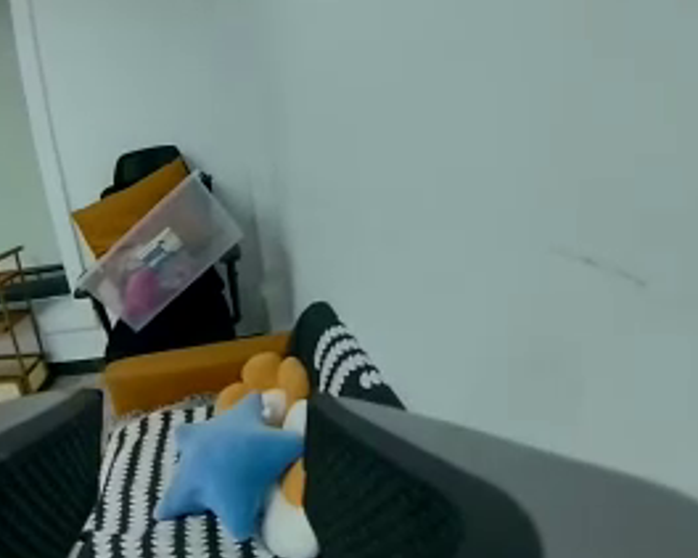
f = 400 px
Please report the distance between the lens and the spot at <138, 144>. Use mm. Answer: 1584 millimeters.
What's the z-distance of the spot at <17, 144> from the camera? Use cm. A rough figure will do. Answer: 147 centimeters.
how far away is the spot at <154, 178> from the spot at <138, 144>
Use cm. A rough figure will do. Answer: 26 centimeters.
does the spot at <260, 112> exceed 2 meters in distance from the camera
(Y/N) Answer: N.
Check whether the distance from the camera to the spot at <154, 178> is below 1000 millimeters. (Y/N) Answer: N.
